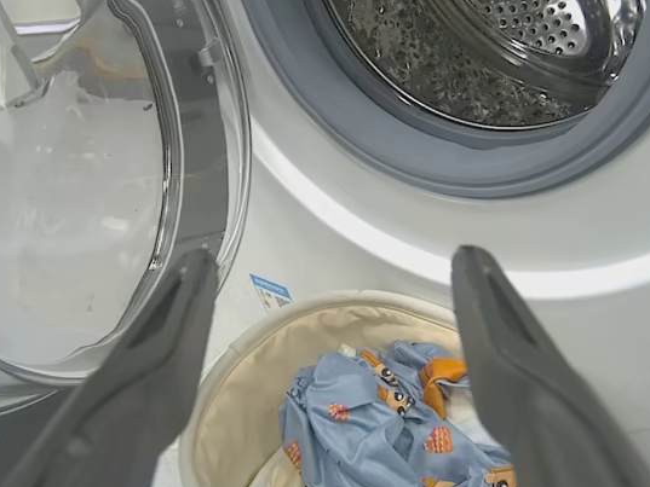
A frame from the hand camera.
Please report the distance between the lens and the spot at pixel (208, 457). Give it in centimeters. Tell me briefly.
About 46.1 cm.
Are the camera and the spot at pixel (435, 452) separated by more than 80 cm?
no
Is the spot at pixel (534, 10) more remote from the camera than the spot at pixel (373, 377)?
yes
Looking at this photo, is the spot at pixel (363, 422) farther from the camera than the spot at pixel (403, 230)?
no
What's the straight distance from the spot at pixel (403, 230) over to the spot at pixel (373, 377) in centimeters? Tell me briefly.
Close to 12.9 cm.
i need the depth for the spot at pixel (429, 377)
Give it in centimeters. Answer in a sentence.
I'd estimate 45.3 cm.
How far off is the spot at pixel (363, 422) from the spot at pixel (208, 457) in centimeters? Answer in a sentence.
I get 13.6 cm.
